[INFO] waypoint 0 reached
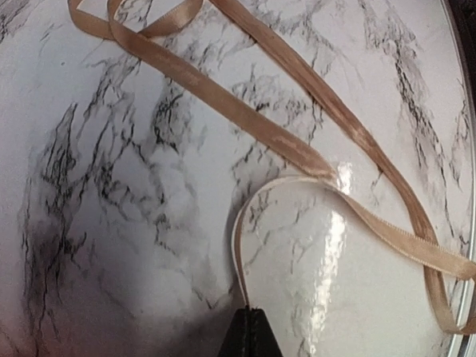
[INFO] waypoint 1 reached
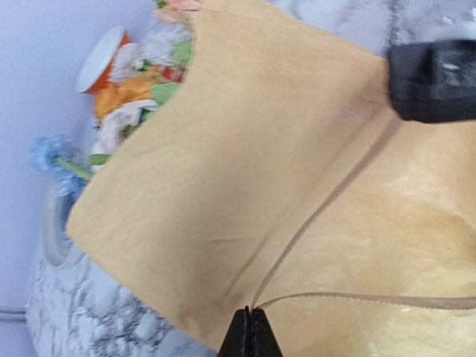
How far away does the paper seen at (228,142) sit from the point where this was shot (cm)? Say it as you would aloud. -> eighteen centimetres
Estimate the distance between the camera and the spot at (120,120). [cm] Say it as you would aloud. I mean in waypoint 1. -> twenty-two centimetres
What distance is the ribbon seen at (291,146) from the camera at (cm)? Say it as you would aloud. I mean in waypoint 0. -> eleven centimetres
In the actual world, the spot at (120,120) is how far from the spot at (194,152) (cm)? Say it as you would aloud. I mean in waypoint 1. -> nine centimetres
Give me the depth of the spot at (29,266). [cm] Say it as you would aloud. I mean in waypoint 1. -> forty-five centimetres
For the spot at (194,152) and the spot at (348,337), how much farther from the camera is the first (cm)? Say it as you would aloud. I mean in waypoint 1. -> six centimetres
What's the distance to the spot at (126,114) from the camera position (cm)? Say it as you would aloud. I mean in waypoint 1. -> twenty-two centimetres
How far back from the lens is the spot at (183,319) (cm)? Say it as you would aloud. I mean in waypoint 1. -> fifteen centimetres
